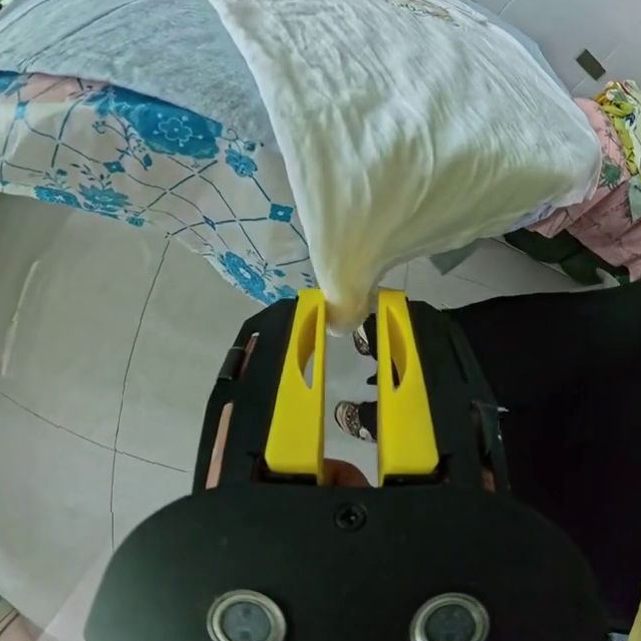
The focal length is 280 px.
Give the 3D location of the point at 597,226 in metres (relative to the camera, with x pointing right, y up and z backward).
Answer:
(1.627, 0.527, -1.072)

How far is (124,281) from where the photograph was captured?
113.3 centimetres

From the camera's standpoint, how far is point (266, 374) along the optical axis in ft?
0.275

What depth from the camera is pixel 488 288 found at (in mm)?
1429

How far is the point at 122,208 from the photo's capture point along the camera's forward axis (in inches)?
10.25

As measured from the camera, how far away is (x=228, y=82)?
0.139 metres

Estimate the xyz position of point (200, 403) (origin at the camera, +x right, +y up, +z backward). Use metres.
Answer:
(-0.499, -0.345, -1.094)

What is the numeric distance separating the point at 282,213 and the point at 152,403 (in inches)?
46.33

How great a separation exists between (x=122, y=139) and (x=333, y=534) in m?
0.260

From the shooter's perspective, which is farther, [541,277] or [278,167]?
[541,277]

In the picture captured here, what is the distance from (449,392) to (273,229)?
0.204 m

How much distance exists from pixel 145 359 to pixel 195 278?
422 millimetres

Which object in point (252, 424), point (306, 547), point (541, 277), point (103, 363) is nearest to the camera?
point (306, 547)

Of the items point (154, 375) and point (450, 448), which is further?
point (154, 375)

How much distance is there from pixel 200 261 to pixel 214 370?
0.484 meters

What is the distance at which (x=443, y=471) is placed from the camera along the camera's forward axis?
0.060 meters

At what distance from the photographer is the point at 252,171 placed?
0.605ft

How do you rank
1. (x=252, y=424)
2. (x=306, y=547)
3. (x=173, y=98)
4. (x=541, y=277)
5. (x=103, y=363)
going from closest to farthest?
1. (x=306, y=547)
2. (x=252, y=424)
3. (x=173, y=98)
4. (x=103, y=363)
5. (x=541, y=277)

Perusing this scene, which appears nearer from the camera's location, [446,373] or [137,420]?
[446,373]

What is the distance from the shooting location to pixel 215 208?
0.247 m

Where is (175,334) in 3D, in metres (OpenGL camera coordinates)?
(-0.631, -0.067, -1.144)

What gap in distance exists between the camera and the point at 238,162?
181mm
